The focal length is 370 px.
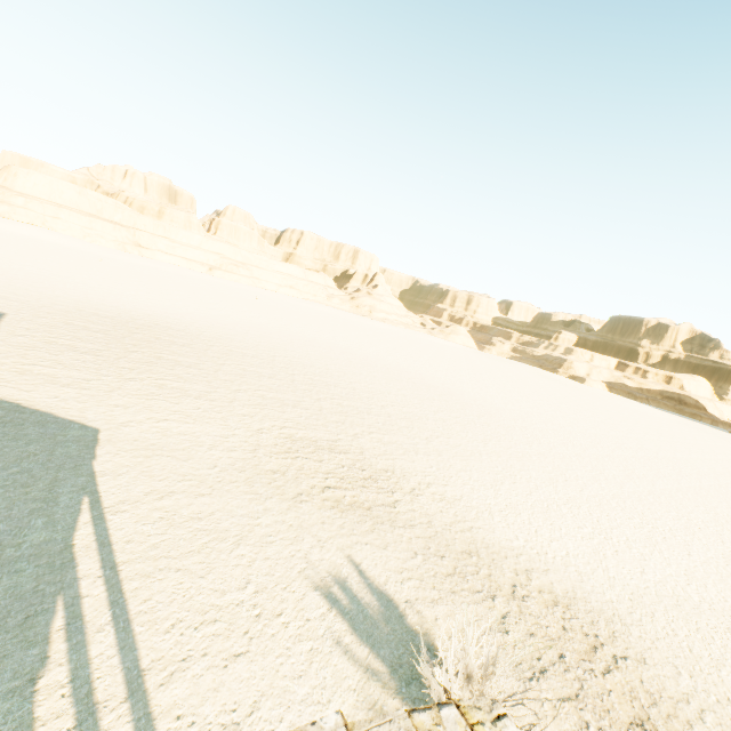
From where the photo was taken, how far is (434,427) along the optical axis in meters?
17.9

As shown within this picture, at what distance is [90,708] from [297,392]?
13370 millimetres

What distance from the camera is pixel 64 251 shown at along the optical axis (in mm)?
45906

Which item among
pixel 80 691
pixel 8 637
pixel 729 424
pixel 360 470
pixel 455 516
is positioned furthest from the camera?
pixel 729 424

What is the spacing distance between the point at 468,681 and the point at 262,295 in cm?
7238

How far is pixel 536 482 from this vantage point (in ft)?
47.9

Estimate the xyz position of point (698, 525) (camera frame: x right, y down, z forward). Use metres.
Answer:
(13.80, 6.65, 15.15)

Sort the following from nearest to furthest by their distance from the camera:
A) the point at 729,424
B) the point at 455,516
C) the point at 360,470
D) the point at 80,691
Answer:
1. the point at 80,691
2. the point at 455,516
3. the point at 360,470
4. the point at 729,424

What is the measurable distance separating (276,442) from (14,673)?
7521 mm

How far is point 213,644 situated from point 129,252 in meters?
84.2

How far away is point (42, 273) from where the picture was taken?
27562 mm

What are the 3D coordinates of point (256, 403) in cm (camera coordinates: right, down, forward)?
(-422, 148, 1415)

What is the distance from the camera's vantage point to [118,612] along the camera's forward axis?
5.02 metres

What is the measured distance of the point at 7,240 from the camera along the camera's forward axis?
4059 cm

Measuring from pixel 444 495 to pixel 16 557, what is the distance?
965 cm

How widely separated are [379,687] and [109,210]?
93.1 m

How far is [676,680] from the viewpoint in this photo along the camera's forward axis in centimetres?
672

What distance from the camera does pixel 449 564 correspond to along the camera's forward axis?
805cm

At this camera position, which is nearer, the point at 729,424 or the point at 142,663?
the point at 142,663

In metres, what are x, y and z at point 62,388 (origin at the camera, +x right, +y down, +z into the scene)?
(-8.95, 0.69, 10.78)

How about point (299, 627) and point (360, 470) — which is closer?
point (299, 627)

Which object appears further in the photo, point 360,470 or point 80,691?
point 360,470

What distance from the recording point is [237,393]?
1463 centimetres
